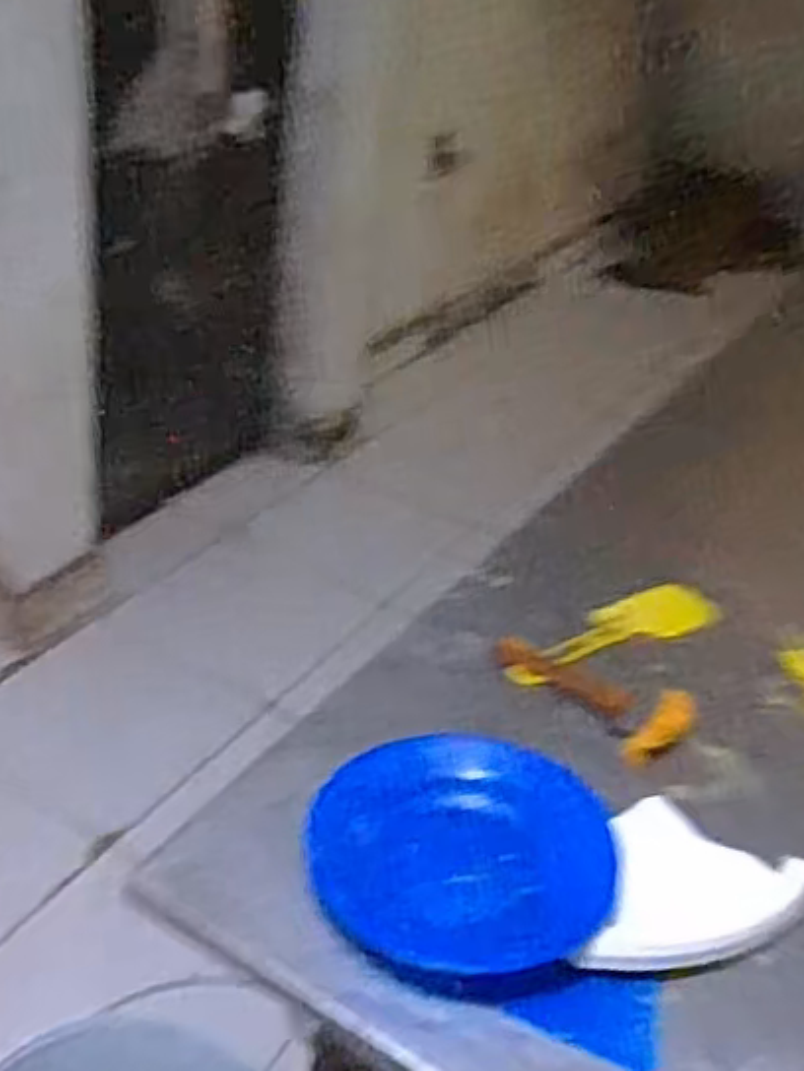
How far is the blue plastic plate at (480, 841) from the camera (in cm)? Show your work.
Edge pixels: (304, 855), (618, 855)
True size ≈ 17.1 cm
Apparent size = 618 − 304 = 314 px
Focal length ≈ 1130 px
Distance from the camera = focal length × true size ÷ apparent size = 1130 × 17.1 ÷ 314 = 61.5 cm
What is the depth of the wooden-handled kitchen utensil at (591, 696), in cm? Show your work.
Edge pixels: (493, 652), (698, 718)
True size ≈ 14.5 cm
Apparent size = √((698 − 493)² + (718 − 652)²) = 215 px
Distance from the camera = focal length × true size ÷ apparent size = 1130 × 14.5 ÷ 215 = 76.2 cm
